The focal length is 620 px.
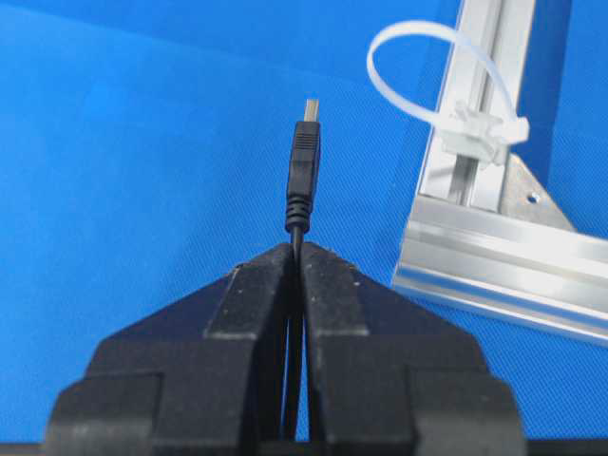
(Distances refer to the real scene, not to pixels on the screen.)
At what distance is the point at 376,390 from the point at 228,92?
231mm

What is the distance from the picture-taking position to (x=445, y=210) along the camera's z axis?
223 millimetres

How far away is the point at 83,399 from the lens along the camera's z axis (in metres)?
0.069

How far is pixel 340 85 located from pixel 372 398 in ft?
0.757

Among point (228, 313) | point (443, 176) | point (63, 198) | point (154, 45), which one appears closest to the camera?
point (228, 313)

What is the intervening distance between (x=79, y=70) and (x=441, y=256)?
189mm

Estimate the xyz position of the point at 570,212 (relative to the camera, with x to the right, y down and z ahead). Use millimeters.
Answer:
(111, -10, 254)

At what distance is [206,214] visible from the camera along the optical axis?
0.842 ft

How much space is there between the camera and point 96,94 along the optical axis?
28.3cm

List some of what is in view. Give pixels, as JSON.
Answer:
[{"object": "wire", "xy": [302, 166]}]

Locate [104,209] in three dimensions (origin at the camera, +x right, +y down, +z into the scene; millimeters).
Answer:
(-82, -11, 258)

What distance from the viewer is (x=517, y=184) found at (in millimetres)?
232

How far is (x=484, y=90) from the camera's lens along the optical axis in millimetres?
247

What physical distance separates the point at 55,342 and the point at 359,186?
0.136 metres

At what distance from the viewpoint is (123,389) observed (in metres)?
0.070

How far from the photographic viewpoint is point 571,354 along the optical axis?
228 mm

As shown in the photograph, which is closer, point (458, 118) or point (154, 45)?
point (458, 118)

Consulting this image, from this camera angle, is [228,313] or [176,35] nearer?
[228,313]
